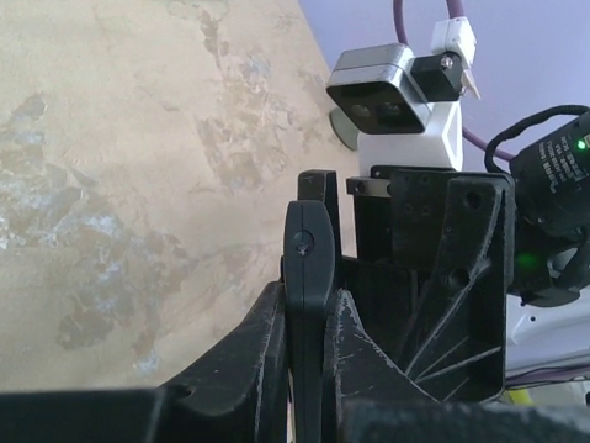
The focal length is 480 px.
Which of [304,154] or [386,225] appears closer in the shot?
[386,225]

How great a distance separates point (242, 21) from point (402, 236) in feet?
1.53

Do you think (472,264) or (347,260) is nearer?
(472,264)

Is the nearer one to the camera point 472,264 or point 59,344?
point 472,264

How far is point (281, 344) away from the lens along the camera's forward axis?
10.6 cm

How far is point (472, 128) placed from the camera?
749 millimetres

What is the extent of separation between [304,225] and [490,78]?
2.247 ft

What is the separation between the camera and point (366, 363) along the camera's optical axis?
0.283 ft

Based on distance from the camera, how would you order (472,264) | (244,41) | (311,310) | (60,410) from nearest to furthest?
(60,410) < (311,310) < (472,264) < (244,41)

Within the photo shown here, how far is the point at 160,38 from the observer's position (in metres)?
0.47

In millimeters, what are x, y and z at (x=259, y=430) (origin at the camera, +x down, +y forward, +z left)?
(33, 77, 6)

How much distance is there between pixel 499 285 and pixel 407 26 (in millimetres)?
644

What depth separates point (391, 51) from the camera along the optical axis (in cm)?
21.5

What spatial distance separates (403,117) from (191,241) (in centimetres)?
24.1

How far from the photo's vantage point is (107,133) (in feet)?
1.24

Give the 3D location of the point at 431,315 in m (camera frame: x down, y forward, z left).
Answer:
(0.038, 0.193, -0.056)

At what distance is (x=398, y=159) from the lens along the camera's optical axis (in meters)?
0.24

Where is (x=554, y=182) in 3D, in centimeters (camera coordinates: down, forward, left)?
(-2.1, 24.8, -14.1)

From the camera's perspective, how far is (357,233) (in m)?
0.27

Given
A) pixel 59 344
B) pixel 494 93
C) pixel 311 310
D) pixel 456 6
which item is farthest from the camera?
pixel 494 93

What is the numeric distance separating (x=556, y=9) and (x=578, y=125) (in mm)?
521

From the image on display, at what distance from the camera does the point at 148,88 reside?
43.1cm

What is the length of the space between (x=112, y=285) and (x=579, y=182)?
298mm
